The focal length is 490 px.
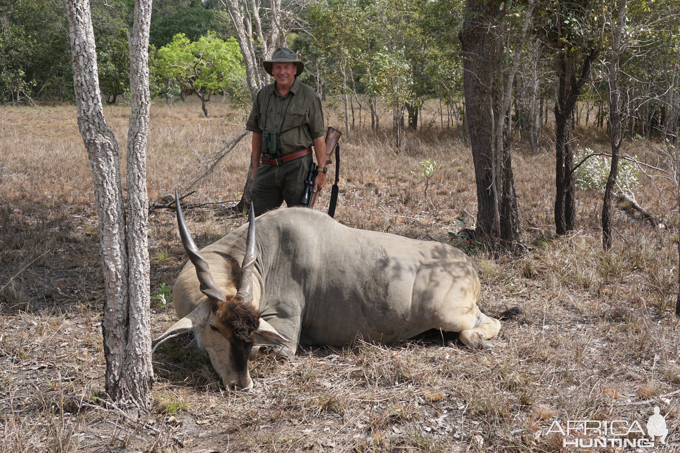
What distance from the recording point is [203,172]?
11.0 m

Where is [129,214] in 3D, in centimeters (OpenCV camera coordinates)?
(-130, -7, 307)

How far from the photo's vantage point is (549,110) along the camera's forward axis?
24.4 metres

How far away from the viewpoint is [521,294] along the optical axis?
17.6 feet

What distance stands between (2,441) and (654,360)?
4.42 m

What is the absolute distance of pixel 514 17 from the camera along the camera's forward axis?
5.75 m

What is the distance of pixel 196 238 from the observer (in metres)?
7.05

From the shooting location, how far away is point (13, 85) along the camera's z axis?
90.9 ft

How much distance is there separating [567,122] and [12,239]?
7.53 m

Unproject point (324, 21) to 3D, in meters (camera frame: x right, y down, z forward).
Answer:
(-0.53, -7.00, 16.83)

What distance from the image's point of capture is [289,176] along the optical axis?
5.70 m

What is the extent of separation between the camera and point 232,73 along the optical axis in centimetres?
2506

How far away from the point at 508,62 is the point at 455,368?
4.15 meters

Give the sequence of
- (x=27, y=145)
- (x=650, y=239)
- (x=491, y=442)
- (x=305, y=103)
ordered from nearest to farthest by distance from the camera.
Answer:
(x=491, y=442), (x=305, y=103), (x=650, y=239), (x=27, y=145)

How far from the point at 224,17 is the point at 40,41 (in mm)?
22557

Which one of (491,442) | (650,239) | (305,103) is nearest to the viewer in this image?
(491,442)

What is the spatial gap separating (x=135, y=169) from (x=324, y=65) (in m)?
25.4

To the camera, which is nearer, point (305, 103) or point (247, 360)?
point (247, 360)

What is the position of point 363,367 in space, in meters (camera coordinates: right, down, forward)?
(0.19, 1.11, 3.91)

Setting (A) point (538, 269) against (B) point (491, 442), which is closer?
(B) point (491, 442)

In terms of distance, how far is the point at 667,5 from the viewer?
7848 mm

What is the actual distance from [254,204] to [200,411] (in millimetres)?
2933

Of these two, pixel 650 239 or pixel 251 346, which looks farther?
pixel 650 239
